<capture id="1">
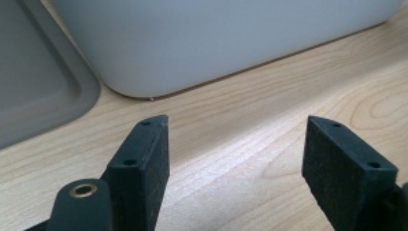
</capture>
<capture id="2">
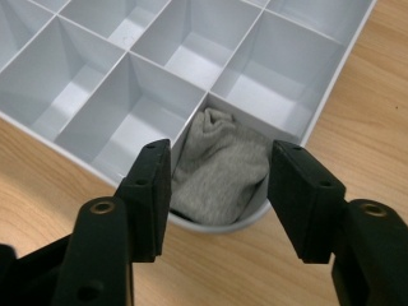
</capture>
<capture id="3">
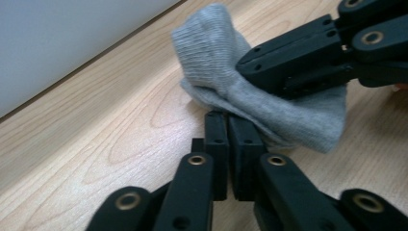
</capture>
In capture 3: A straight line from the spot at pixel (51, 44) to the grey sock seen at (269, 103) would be thirteen centimetres long.
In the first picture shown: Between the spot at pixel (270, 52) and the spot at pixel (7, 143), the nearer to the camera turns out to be the spot at pixel (7, 143).
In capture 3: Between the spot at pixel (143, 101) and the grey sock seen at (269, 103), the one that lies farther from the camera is the spot at pixel (143, 101).
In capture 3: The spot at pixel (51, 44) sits twelve centimetres from the camera.
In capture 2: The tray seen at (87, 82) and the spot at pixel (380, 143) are twenty-five centimetres apart.
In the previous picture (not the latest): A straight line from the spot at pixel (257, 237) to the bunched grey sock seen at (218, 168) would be six centimetres long.
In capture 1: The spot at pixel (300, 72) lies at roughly twenty-two centimetres from the camera.
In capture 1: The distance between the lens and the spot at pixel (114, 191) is seven centimetres.
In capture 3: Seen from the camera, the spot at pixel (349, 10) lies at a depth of seven centimetres.
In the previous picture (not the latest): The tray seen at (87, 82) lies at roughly twenty-four centimetres from the camera.
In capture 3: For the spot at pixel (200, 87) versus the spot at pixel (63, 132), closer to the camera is the spot at pixel (200, 87).
